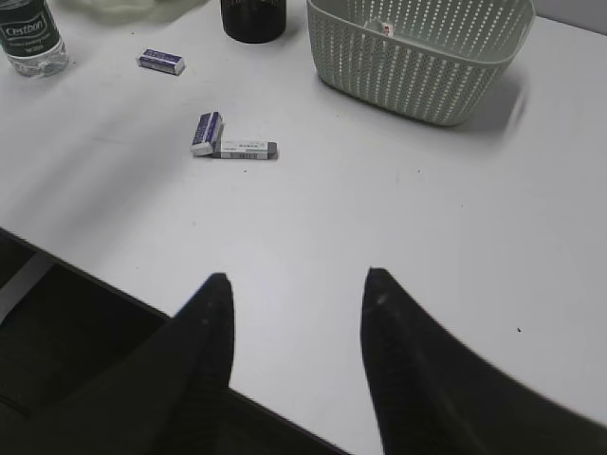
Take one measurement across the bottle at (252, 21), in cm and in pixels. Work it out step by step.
True size ≈ 7.3 cm
Edges: (223, 21), (285, 21)
Size in pixels = 285 - 223 = 62 px
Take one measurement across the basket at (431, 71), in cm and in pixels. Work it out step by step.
True size ≈ 18.8 cm
Edges: (315, 62), (509, 62)
Size in pixels = 509 - 315 = 194 px
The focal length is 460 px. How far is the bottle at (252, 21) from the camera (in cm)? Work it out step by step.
Depth = focal length * true size / size in pixels = 460 * 7.3 / 62 = 54.2 cm
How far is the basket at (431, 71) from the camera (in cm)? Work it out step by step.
Depth = focal length * true size / size in pixels = 460 * 18.8 / 194 = 44.6 cm
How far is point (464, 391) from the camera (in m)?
0.069
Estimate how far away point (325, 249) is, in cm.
38.6
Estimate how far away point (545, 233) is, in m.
0.403
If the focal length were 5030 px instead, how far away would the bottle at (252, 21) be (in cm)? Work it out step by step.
Depth = focal length * true size / size in pixels = 5030 * 7.3 / 62 = 592.2 cm
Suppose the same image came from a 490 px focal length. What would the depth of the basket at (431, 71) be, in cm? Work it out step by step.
Depth = focal length * true size / size in pixels = 490 * 18.8 / 194 = 47.5 cm
